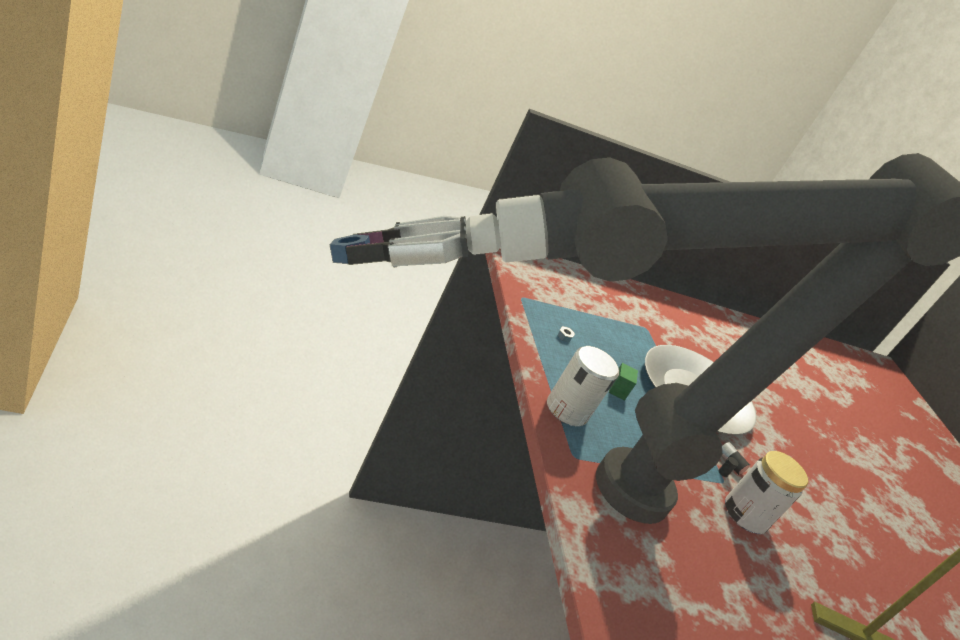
> What's the range from the camera to pixel [646, 455]? Use a full sentence.
The z-distance from the camera to pixel [646, 455] is 3.6 feet.
> Is the block at [624, 382] further away from the camera than pixel [553, 257]? (Y/N)
Y
> Of pixel [351, 327] and pixel [780, 453], which has the smaller depth? Use a full sentence.
Of pixel [780, 453] and pixel [351, 327], the one nearer the lens is pixel [780, 453].
